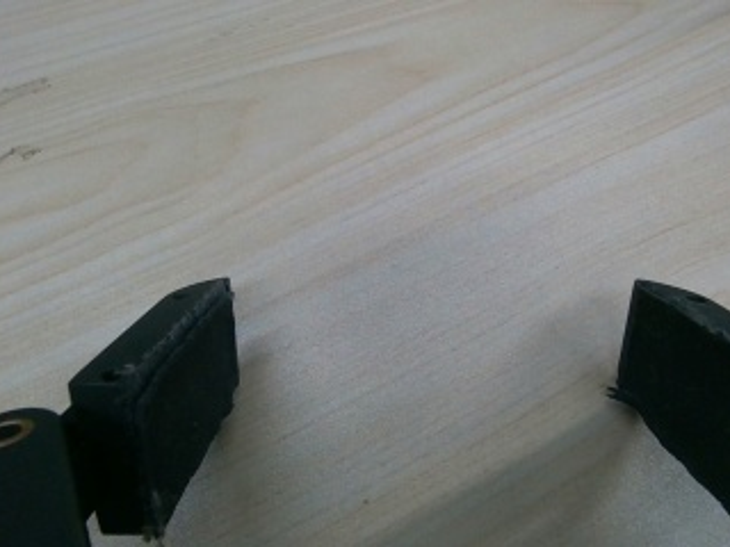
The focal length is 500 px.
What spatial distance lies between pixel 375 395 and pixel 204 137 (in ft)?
0.312

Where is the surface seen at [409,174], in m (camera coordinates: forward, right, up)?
(0.144, 0.013, 0.029)

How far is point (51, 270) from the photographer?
0.135 metres

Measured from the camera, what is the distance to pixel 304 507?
105 mm

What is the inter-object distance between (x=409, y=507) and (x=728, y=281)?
0.096 meters

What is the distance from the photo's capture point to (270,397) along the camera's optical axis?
0.333ft

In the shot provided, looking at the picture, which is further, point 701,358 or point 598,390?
point 598,390

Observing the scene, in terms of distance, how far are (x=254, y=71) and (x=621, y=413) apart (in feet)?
0.486

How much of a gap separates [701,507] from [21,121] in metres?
0.206

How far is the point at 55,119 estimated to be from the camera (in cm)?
16.1

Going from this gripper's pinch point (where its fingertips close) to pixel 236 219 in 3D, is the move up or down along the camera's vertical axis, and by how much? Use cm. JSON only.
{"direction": "up", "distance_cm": 2.3}

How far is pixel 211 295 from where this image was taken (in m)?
0.087

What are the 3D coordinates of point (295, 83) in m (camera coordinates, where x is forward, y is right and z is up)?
(0.163, -0.023, 0.062)

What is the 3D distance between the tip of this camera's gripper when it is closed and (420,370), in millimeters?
16

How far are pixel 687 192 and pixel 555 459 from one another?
8.2 centimetres

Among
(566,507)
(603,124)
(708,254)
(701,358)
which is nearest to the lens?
(701,358)

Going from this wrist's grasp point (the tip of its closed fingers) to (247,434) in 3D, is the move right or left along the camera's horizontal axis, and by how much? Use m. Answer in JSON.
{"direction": "left", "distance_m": 0.037}

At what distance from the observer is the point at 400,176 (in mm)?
144

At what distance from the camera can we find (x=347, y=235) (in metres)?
0.135

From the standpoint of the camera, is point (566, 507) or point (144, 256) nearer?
point (566, 507)

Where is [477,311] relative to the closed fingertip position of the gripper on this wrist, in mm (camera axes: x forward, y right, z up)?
(9, 14, -2)

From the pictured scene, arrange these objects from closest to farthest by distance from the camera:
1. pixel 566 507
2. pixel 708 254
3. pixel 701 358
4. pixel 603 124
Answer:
pixel 701 358, pixel 566 507, pixel 708 254, pixel 603 124

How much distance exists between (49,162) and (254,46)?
0.075 metres

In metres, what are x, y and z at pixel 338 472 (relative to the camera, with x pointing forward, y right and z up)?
(0.107, -0.006, -0.043)

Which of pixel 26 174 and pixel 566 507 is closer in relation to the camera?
pixel 566 507

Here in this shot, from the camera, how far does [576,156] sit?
143 mm

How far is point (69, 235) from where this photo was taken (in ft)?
0.458
